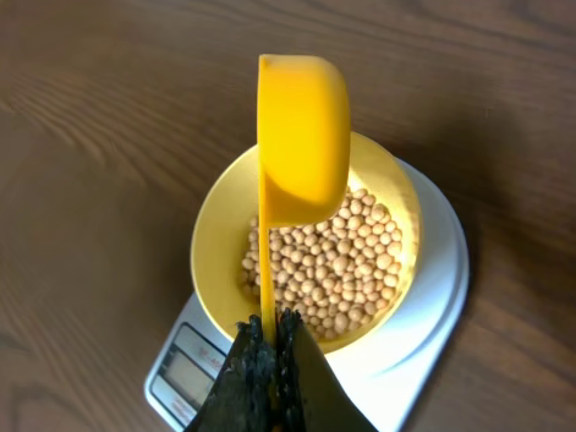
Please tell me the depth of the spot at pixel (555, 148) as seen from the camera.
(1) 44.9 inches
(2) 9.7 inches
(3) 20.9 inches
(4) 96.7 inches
(2)
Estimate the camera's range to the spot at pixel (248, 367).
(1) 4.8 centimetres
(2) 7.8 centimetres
(2)
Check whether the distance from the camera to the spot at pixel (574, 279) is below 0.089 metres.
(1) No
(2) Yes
(1)
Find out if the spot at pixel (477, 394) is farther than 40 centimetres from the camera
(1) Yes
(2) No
(2)
